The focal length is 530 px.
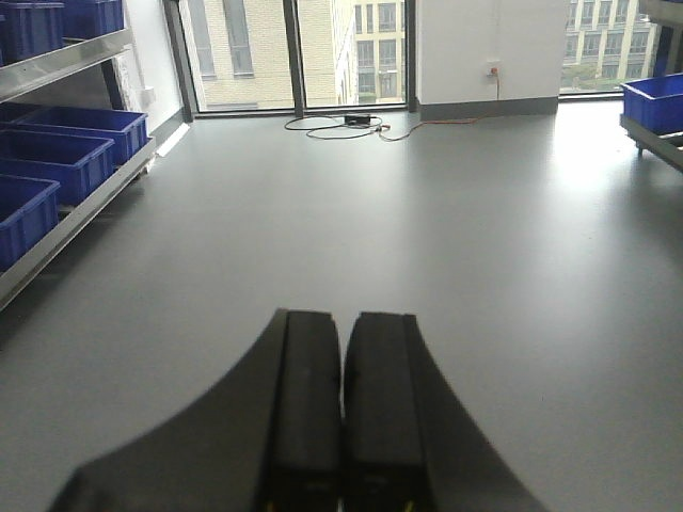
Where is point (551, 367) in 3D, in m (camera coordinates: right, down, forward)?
(0.563, 0.345, 1.374)

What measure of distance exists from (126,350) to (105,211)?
114.4 cm

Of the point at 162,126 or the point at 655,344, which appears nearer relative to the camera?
the point at 655,344

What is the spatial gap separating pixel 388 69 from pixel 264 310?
8.480 ft

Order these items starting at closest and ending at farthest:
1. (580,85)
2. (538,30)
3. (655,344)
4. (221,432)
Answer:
(221,432)
(655,344)
(538,30)
(580,85)

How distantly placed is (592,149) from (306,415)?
3.06 metres

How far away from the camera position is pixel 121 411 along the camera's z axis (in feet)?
4.45

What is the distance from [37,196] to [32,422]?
731 millimetres

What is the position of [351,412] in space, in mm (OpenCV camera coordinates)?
(4, 32, 95)

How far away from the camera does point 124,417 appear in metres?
1.34

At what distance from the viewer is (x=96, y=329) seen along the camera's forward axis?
5.532 ft

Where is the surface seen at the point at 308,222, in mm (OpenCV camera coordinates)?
(-96, -45, 2264)

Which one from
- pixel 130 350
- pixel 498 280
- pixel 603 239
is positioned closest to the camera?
pixel 130 350

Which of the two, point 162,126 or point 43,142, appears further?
point 162,126

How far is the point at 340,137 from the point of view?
3.34 meters

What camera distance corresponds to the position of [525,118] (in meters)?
3.40

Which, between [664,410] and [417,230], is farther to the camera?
[417,230]

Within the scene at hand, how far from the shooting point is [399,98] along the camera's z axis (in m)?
3.85

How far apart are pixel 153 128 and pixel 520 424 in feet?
9.33

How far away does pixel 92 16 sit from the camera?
234.2 centimetres

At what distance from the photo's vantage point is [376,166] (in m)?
2.81

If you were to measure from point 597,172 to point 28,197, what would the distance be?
238.0 centimetres

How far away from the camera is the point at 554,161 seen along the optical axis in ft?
8.82
